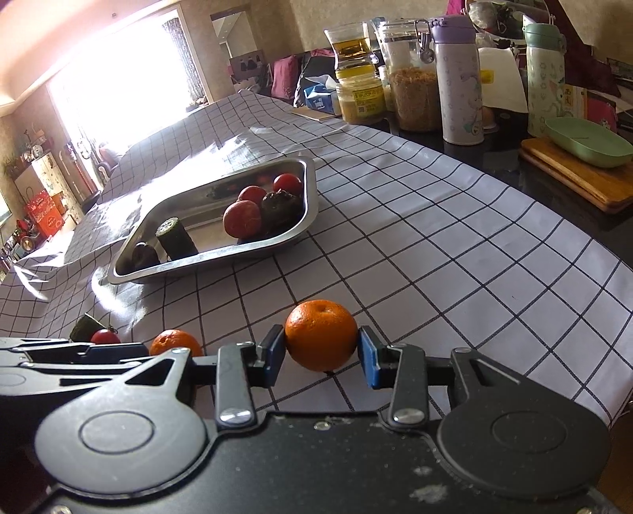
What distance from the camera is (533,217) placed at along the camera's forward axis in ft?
0.721

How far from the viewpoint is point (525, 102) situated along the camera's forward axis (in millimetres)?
344

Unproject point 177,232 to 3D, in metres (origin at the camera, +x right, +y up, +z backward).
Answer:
(-0.166, 0.030, -0.303)

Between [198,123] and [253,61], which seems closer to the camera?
[198,123]

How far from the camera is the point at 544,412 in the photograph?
0.047 meters

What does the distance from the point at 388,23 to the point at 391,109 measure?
19.1 cm

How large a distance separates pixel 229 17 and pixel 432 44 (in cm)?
425.7

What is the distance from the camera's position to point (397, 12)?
138.5 centimetres

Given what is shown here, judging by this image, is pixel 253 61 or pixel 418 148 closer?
pixel 418 148

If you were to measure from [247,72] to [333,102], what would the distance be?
12.702 feet

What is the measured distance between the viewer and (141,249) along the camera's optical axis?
0.950 ft

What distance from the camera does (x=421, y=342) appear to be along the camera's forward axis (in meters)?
0.172

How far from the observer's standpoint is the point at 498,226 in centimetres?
22.8

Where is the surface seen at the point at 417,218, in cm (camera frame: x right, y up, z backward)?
(8.7, 3.8, -26.3)

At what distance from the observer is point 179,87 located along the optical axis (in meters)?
3.412

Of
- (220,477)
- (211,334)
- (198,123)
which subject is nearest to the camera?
(220,477)

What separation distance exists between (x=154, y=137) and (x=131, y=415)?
96.3 cm

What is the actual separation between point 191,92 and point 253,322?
176.32 inches

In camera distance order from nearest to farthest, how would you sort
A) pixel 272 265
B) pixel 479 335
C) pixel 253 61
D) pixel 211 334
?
pixel 479 335, pixel 211 334, pixel 272 265, pixel 253 61

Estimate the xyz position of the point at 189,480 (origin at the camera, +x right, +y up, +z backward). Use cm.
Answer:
(-2.3, -3.8, -3.6)

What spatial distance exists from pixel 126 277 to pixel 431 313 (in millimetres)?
281

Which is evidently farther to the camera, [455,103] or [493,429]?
[455,103]

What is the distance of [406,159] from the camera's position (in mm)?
360
